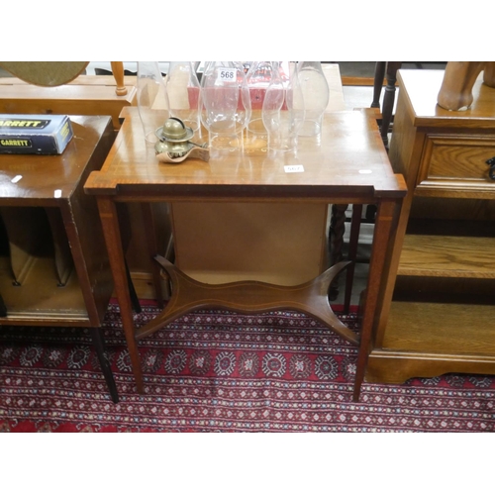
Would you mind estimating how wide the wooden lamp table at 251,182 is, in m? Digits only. 0.63
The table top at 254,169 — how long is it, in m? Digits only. 0.63
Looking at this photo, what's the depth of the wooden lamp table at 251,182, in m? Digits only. 1.60
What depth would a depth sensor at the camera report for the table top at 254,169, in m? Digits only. 1.64
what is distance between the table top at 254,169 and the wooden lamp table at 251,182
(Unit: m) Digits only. 0.05
